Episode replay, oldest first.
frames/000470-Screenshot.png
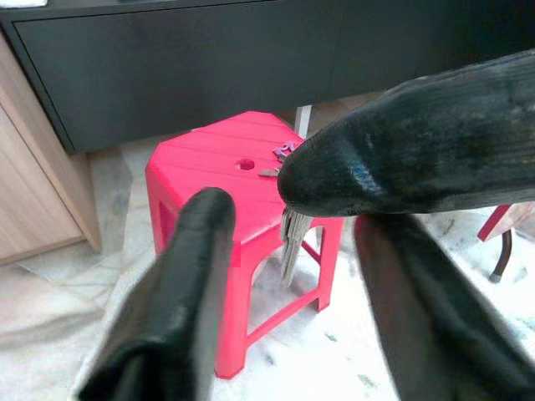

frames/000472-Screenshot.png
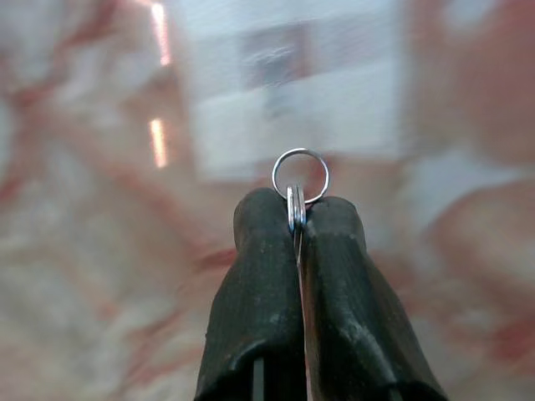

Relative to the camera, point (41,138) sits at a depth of twenty-one centimetres.
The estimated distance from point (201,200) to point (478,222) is fourteen centimetres.
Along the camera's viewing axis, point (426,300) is seventeen centimetres out.
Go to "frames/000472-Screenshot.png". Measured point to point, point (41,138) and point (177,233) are eleven centimetres apart.
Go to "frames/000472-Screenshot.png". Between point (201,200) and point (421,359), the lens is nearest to point (421,359).
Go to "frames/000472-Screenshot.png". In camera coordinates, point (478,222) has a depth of fifteen centimetres.
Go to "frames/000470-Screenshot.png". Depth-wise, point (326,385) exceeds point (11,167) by eleven centimetres.
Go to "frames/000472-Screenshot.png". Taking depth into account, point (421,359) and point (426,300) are twelve centimetres apart.
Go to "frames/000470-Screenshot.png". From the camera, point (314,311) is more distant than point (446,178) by eighty-two centimetres.
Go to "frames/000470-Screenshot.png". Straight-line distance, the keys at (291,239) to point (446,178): six centimetres.
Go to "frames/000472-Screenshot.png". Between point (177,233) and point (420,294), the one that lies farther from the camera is point (177,233).
